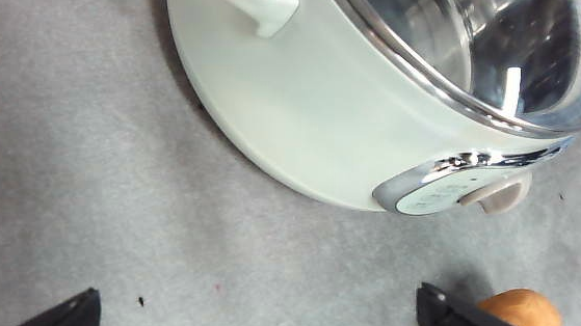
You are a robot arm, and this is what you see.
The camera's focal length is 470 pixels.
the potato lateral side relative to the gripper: right
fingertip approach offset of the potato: 0.153 metres
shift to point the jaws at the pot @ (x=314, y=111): 0.025 metres to the right; 0.037 metres up
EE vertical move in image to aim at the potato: down
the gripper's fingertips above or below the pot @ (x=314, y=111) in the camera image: below
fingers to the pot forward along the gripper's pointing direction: 0.104 metres
